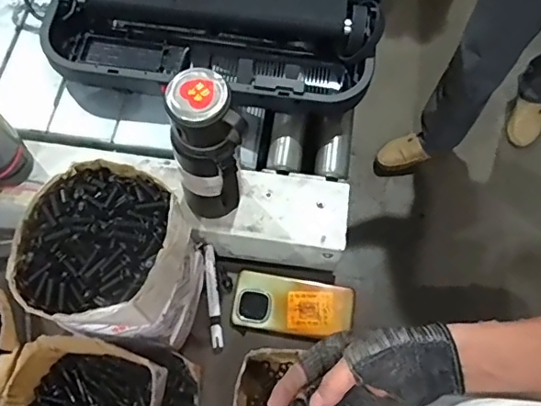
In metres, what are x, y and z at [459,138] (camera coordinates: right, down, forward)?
(0.564, -0.193, 1.565)

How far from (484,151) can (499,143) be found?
0.185ft

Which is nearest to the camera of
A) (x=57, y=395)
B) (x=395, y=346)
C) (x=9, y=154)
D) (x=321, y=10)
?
(x=395, y=346)

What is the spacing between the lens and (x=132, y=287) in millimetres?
478

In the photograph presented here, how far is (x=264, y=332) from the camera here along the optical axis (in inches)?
27.91

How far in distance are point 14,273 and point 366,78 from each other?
51.8 cm

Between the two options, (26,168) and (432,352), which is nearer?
(432,352)

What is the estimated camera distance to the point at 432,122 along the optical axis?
4.992 ft

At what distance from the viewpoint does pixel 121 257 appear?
1.596 feet

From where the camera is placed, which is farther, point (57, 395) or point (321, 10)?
point (321, 10)

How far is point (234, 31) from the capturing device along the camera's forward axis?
0.825 m

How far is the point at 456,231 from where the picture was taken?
159.5 centimetres

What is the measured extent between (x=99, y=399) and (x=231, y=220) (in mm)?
273

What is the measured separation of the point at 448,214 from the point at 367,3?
0.976 metres

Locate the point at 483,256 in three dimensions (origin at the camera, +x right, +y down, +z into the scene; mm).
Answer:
(637, 161, 1569)

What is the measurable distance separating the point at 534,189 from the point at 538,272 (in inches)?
9.73

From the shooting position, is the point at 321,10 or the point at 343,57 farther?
the point at 321,10

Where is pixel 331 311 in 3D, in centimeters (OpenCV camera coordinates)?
(8.3, 14.9, 71.6)

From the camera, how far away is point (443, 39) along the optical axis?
1.761 metres

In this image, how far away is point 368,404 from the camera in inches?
18.12

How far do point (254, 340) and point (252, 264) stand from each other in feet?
0.354

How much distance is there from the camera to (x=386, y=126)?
69.26 inches

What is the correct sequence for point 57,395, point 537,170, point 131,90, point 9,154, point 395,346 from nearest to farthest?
1. point 395,346
2. point 57,395
3. point 9,154
4. point 131,90
5. point 537,170
